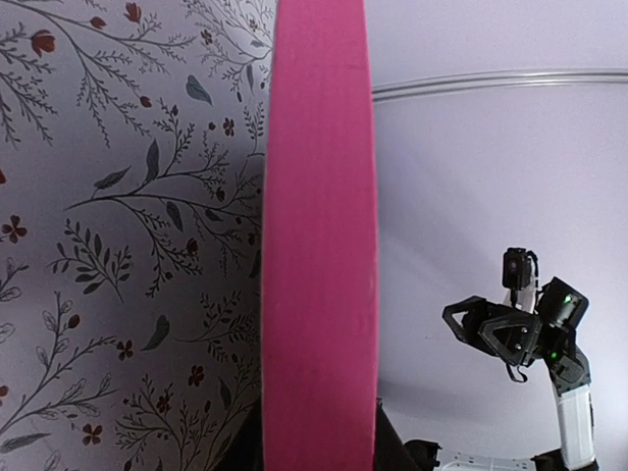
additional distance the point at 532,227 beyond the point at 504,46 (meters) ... 0.113
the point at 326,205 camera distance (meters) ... 0.061
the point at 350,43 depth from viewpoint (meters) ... 0.065
